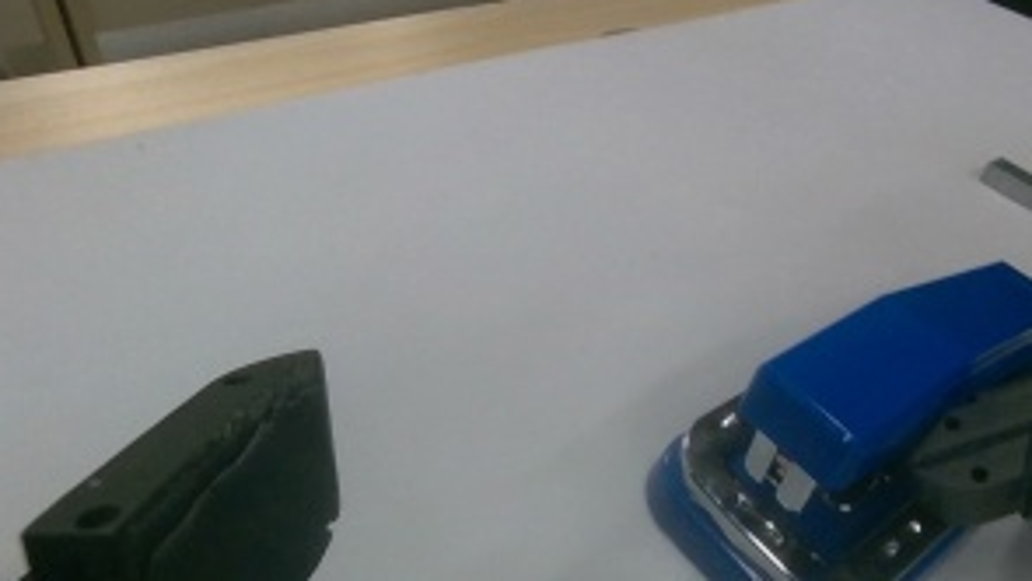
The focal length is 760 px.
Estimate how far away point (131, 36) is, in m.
1.232
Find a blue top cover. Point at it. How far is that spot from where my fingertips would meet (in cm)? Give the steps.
Where the fingertips would meet: at (663, 383), depth ≈ 11.4 cm
Blue top cover: at (848, 393), depth ≈ 13.6 cm
Forward = object depth - fingertip depth = 13.6 - 11.4 = 2.2 cm
Right of the fingertips ≈ 3.5 cm
Down from the fingertips ≈ 0.3 cm
Total distance = √(forward² + right² + down²) = √(2.2² + 3.5² + 0.3²) = 4.1 cm
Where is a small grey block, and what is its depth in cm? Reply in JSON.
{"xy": [1009, 180], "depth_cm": 30.7}
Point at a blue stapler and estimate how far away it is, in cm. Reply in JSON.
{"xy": [792, 505], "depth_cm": 14.8}
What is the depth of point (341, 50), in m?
0.366
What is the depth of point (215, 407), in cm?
7.5
